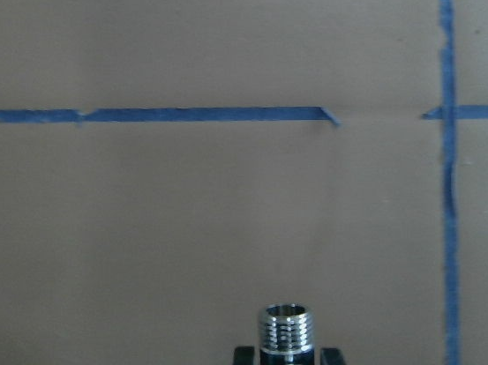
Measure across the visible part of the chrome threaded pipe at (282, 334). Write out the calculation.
Physical size: about 2.0 cm
Edge pixels: (259, 334), (313, 334)
Size in the image = 313 - 259 = 54 px
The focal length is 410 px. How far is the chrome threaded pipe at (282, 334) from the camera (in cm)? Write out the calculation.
Distance = focal length * physical size / size in the image = 410 * 2.0 / 54 = 15.2 cm
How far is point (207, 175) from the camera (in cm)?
30.2
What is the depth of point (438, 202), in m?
0.29
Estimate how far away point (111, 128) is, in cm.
30.5
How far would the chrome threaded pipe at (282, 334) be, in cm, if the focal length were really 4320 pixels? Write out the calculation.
Distance = focal length * physical size / size in the image = 4320 * 2.0 / 54 = 160.0 cm
